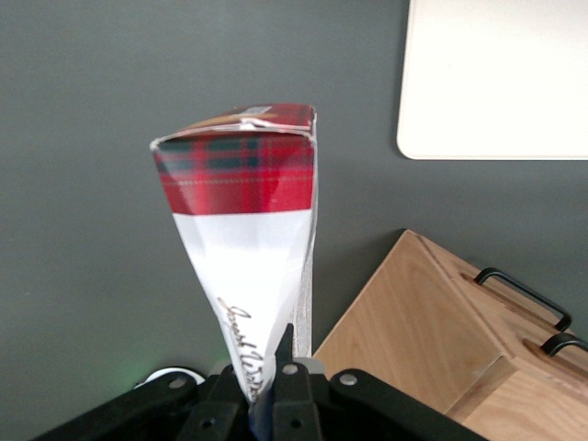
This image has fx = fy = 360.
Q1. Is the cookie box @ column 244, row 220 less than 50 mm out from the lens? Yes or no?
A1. No.

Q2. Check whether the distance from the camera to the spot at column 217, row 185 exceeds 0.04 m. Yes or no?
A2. Yes.

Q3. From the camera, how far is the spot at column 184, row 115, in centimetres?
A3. 54.6 cm.

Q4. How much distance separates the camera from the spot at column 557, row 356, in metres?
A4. 0.390 m.

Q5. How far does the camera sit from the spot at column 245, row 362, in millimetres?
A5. 105 mm.

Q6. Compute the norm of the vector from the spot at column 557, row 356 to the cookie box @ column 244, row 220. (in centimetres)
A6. 44.7 cm.

